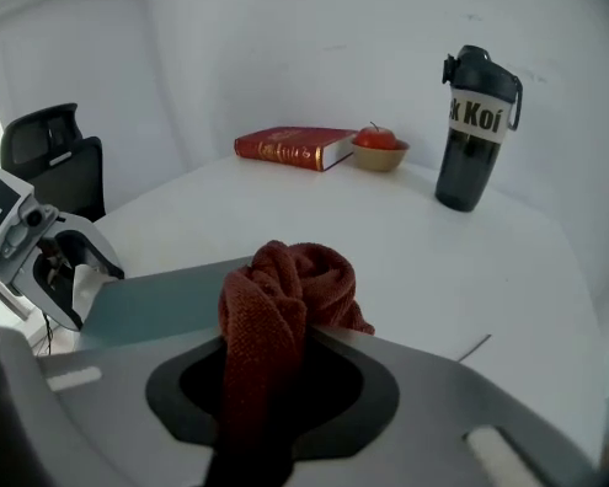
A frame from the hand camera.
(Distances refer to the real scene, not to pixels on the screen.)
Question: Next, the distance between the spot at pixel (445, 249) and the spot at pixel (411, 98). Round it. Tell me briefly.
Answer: I get 0.33 m.

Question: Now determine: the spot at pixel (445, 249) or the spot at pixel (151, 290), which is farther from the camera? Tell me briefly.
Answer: The spot at pixel (445, 249), I'd say.

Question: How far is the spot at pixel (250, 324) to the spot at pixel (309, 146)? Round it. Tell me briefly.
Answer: Roughly 0.34 m.

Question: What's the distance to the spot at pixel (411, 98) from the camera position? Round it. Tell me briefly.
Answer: 0.31 m from the camera.

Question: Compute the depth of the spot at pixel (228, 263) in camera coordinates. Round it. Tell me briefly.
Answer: Its depth is about 0.17 m.

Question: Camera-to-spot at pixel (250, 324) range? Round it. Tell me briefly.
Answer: Maybe 0.07 m.

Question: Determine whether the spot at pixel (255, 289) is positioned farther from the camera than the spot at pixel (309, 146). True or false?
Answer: False.

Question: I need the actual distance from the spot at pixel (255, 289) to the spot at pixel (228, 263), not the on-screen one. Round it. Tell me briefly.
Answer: Best guess: 0.09 m.

